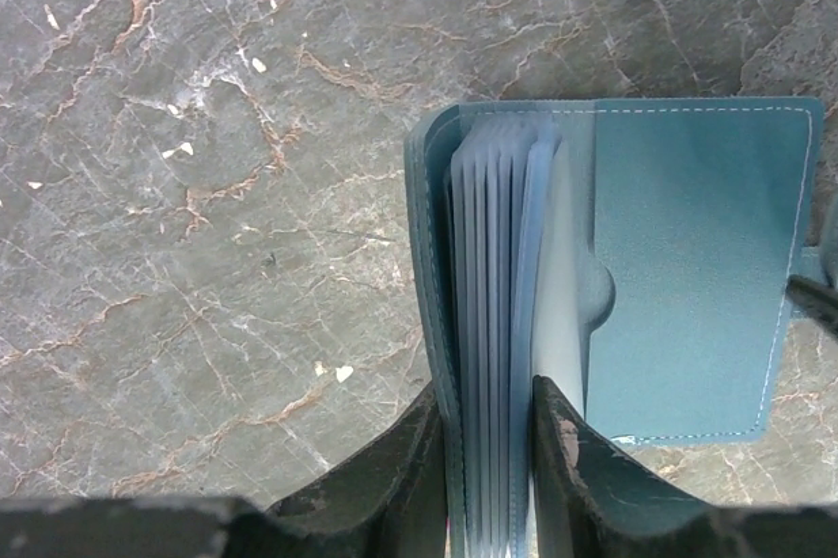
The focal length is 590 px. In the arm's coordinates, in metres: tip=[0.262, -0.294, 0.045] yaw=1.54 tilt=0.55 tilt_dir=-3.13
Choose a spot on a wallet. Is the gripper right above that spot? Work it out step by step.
Wallet: at (610, 213)
Going straight down, the gripper lands at: (490, 391)
Gap right in the picture ≈ 0.032 m
Gap up in the picture ≈ 0.041 m
Picture right, in the arm's axes = (cos(yaw), sin(yaw)) = (cos(1.54), sin(1.54)) = (0.031, 1.000)
Picture up, in the arm's axes = (-sin(yaw), cos(yaw)) = (-1.000, 0.031)
Move = gap right * picture right + gap up * picture up = 0.032 * (0.031, 1.000) + 0.041 * (-1.000, 0.031) = (-0.040, 0.033) m
Target = tip + move = (0.262, -0.294) + (-0.040, 0.033) = (0.222, -0.261) m
Distance to move = sqrt((-0.040)^2 + 0.033^2) = 0.052 m
Lined up (within 0.02 m)? 0.052 >= 0.02, so no
